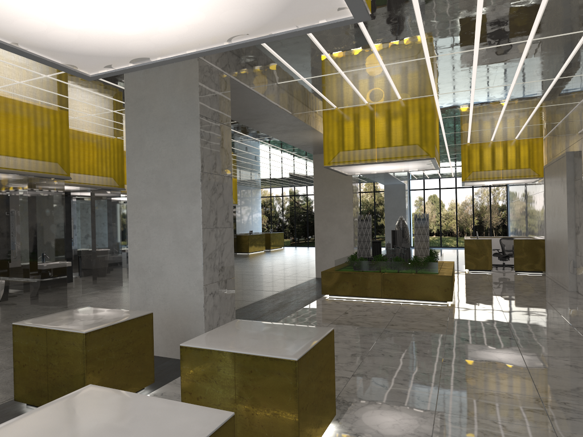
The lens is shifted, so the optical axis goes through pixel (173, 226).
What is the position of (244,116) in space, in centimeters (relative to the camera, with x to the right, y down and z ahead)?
(195, -299, 1328)

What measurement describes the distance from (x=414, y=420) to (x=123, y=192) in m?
17.5

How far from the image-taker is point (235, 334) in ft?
18.5

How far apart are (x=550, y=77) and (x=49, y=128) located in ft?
42.8

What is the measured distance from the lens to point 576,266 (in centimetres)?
1574

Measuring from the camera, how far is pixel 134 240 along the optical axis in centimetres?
928

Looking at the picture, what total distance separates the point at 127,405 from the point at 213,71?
701 centimetres

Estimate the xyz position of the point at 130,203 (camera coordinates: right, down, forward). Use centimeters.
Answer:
(-82, -42, 931)

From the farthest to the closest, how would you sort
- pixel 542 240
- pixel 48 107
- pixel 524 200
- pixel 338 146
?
pixel 524 200, pixel 542 240, pixel 338 146, pixel 48 107

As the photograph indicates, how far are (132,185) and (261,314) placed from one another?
18.8 feet

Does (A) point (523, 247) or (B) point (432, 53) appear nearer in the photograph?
(B) point (432, 53)

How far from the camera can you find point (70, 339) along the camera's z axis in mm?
6043

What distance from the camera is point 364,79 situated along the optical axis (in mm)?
11919

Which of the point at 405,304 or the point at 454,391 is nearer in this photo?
the point at 454,391

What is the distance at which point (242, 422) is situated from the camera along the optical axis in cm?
488

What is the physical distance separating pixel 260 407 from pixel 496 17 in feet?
26.2

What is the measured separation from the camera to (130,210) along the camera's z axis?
9318 millimetres

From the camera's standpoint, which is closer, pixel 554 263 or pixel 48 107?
pixel 48 107

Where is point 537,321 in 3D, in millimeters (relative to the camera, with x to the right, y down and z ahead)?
(8546, 2243, 11428)

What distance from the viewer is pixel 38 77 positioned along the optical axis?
11179 millimetres

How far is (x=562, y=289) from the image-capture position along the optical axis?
16.4 m

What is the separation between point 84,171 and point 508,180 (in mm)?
18642

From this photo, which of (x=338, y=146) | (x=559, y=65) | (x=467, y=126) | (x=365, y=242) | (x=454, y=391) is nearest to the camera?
(x=454, y=391)
